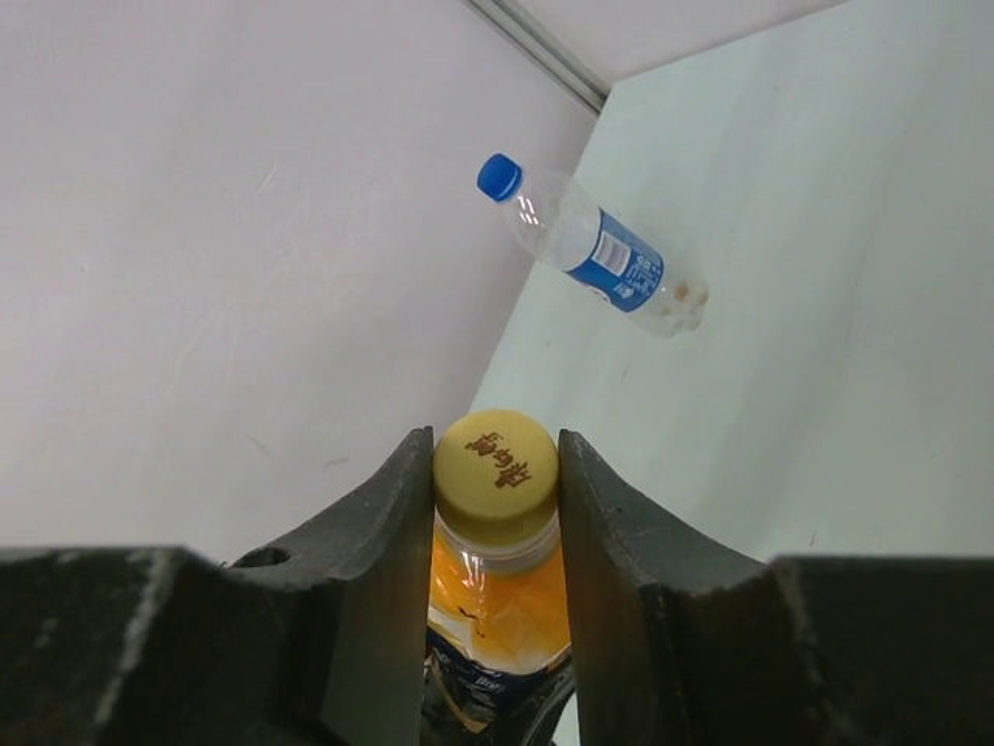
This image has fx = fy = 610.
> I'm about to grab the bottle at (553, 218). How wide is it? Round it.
6 centimeters
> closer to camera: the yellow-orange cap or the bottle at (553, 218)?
the yellow-orange cap
